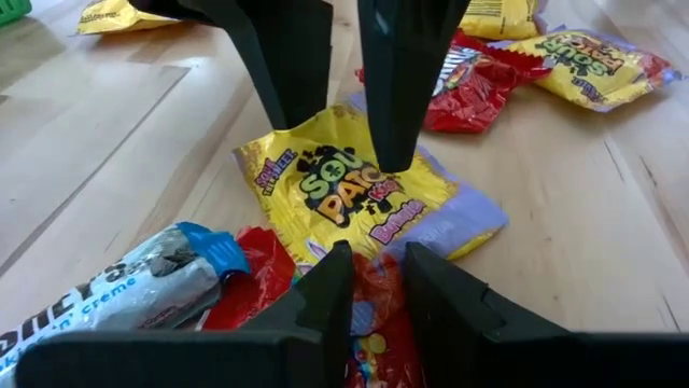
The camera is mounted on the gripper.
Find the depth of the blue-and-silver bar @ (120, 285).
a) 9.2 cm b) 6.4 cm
a)
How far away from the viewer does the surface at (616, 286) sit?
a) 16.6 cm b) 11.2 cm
b)
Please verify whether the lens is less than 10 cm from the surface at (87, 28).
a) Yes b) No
b)
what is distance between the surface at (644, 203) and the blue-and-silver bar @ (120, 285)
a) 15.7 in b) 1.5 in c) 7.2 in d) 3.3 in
c)
